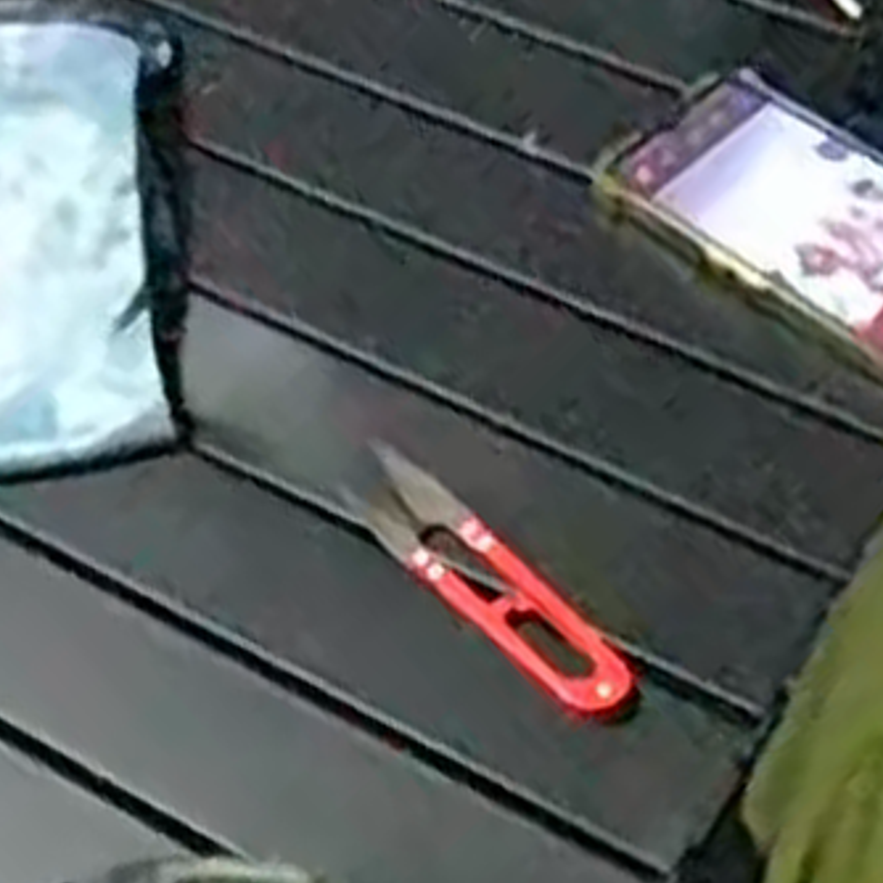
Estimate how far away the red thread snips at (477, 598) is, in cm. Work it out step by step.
Edge pixels: (371, 453), (638, 691)
True span ≈ 10.8 cm
Span in pixels = √((638 - 371)² + (691 - 453)²) = 358 px
Focal length ≈ 1940 px
Depth = focal length · true span / span in pixels = 1940 · 10.8 / 358 = 58.5 cm
